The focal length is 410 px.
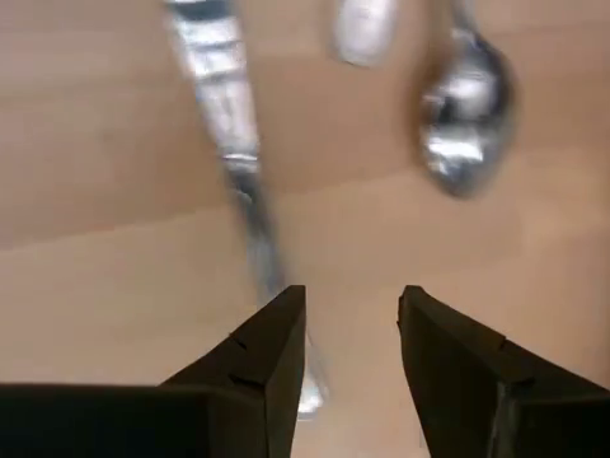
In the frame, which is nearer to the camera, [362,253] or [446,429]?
[446,429]

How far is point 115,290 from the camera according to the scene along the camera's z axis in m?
0.148

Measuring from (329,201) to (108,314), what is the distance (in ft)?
0.305

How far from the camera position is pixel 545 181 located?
0.614 feet

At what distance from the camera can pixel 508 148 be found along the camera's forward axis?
0.178m

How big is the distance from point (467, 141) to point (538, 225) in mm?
63

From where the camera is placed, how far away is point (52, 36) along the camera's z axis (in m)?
0.125

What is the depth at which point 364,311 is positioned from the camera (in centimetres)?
17.8

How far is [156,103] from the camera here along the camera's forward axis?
0.450 feet

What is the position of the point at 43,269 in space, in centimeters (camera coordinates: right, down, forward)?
(-9.0, 1.4, 14.0)

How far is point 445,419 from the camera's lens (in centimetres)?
7.4

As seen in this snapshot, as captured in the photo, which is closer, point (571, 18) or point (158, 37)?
point (158, 37)

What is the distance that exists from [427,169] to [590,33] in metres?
0.092

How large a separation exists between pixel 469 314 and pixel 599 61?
12.5cm

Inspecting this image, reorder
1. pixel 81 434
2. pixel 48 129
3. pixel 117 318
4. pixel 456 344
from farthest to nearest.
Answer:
pixel 117 318
pixel 48 129
pixel 456 344
pixel 81 434

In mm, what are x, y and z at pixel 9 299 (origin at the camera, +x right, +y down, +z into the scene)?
(-102, 24, 139)

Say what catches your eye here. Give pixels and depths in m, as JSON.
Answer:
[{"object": "knife", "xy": [238, 166], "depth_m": 0.146}, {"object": "spoon", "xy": [461, 117], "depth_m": 0.158}]

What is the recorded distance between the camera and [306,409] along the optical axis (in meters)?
0.178
